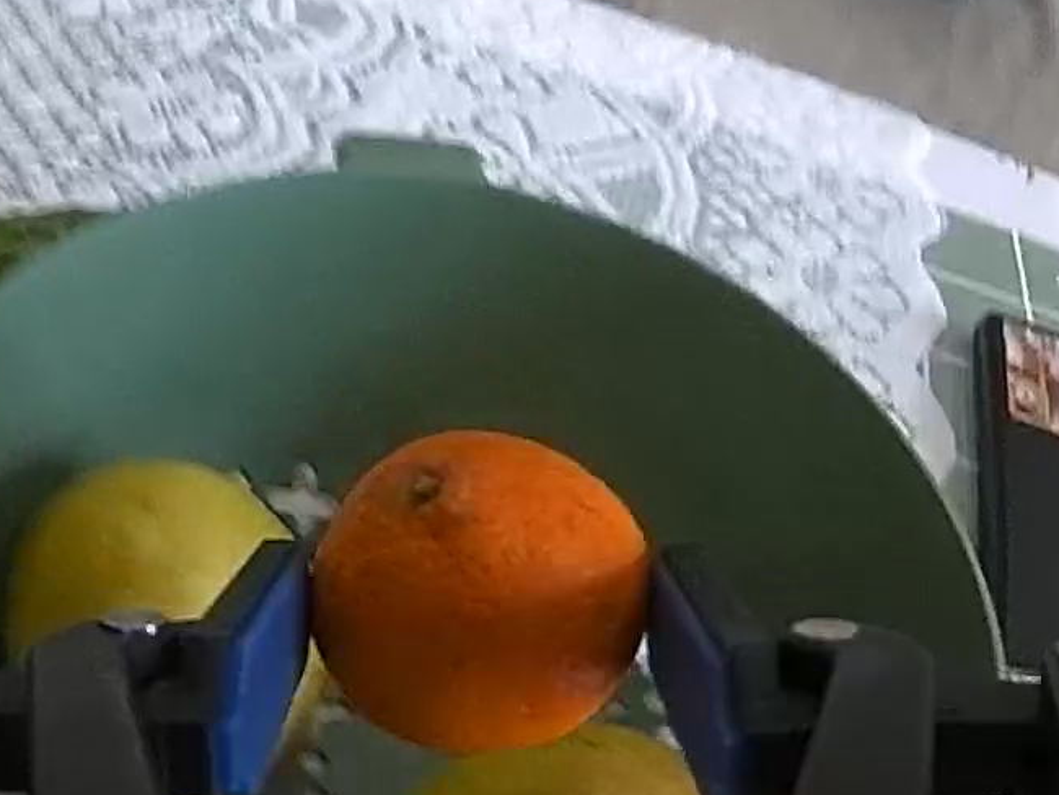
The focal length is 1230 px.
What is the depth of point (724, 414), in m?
0.262
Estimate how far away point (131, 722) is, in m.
0.081
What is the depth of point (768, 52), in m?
0.561
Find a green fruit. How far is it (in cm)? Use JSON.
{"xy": [152, 535], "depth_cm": 20.7}
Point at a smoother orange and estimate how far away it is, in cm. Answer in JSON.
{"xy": [478, 579], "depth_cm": 13.2}
